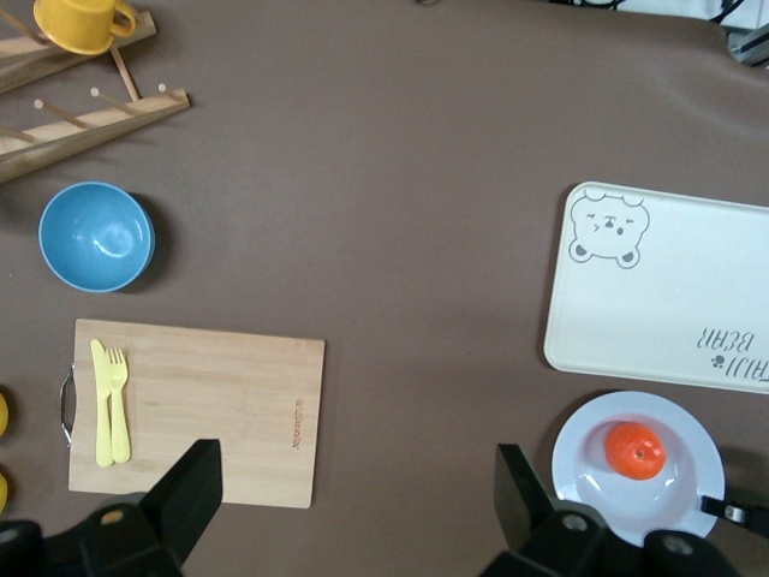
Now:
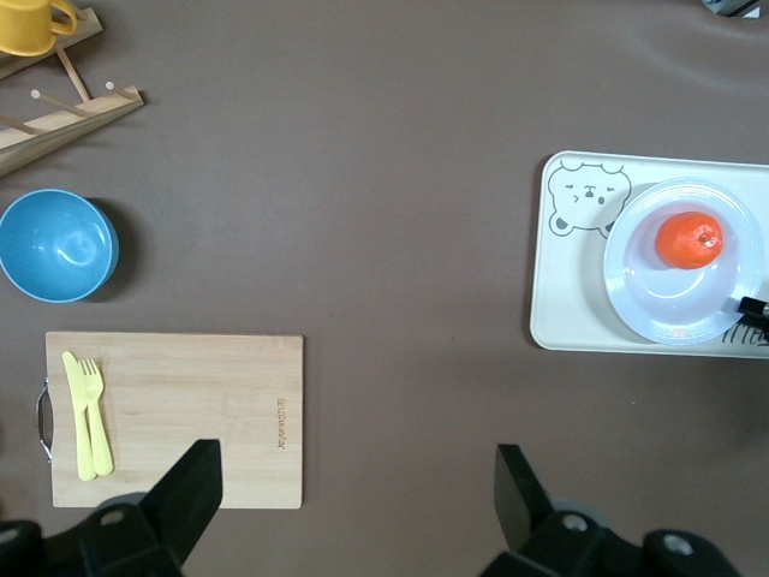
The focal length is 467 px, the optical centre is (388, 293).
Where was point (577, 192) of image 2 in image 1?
[598, 222]
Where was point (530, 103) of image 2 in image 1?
[559, 134]
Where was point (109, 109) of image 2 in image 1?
[157, 109]
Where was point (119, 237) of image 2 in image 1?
[156, 232]
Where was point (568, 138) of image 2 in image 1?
[593, 169]
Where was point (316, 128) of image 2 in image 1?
[353, 141]
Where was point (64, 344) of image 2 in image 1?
[93, 332]
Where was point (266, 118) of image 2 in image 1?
[306, 128]
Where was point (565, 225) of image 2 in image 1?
[584, 252]
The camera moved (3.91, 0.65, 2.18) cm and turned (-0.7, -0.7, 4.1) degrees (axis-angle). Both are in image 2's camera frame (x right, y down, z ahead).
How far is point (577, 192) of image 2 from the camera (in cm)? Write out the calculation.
In image 1: (598, 222)
Lens distortion: small
Corrected for the turn = (598, 222) rotated by (0.7, 0.7, -4.1) degrees = (599, 201)
Parallax in x = 599 − 577 = 22 px
Pixels from centre = 599 − 388 = 211 px
Depth = (focal length × move right − pixels from centre × move ahead) ÷ parallax = (467 × 3.91 − 211 × 2.18) ÷ 22 = (1825.97 − 459.98) ÷ 22 = 1365.99 ÷ 22 = 62.1 cm
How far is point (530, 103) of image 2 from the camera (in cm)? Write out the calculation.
In image 1: (559, 134)
Lens distortion: small
Corrected for the turn = (559, 134) rotated by (0.7, 0.7, -4.1) degrees = (554, 115)
Parallax in x = 554 − 530 = 24 px
Pixels from centre = 554 − 388 = 166 px
Depth = (focal length × move right − pixels from centre × move ahead) ÷ parallax = (467 × 3.91 − 166 × 2.18) ÷ 24 = (1825.97 − 361.88) ÷ 24 = 1464.09 ÷ 24 = 61.0 cm
